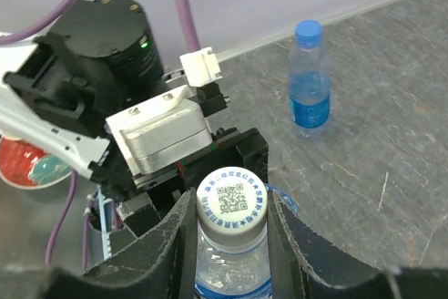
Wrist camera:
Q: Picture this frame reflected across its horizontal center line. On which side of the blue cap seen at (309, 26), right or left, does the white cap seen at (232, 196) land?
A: left
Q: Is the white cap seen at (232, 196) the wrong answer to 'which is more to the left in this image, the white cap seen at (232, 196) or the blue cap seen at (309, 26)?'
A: no
